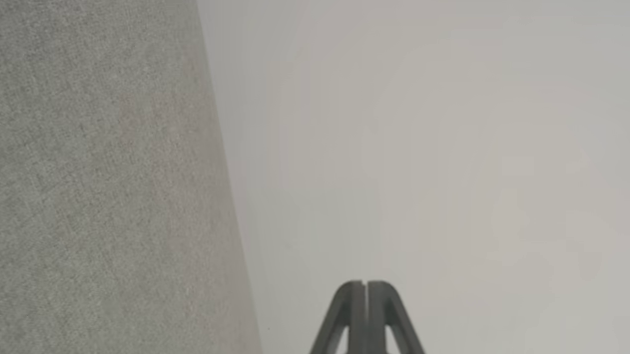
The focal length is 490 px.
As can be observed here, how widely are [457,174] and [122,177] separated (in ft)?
1.306

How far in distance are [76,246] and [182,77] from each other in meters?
0.157

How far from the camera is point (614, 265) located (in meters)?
0.565

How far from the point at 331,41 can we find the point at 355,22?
3.2 cm

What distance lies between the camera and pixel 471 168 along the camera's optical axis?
0.555 m

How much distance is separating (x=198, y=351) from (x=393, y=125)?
1.067ft

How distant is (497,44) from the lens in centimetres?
50.3

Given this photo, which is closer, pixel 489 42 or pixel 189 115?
pixel 189 115

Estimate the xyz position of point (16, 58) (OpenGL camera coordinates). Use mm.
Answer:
(-110, 44, -197)

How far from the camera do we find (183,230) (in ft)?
1.066

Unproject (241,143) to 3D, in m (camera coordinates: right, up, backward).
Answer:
(-0.086, 0.038, -0.594)

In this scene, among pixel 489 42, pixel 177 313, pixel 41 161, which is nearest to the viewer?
pixel 41 161

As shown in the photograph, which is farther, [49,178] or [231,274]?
[231,274]

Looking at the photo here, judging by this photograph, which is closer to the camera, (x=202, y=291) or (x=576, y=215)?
(x=202, y=291)

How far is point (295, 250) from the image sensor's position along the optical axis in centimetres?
63.8

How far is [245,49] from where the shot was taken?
0.553 metres

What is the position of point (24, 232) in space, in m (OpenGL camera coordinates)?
(-0.109, -0.021, -0.195)

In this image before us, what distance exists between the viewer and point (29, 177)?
0.653 ft

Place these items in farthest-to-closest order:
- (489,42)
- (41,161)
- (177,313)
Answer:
(489,42), (177,313), (41,161)

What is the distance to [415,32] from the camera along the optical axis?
513 millimetres

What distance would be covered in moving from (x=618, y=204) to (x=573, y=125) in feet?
0.375

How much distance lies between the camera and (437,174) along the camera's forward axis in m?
0.565

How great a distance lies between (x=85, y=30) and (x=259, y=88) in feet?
1.079
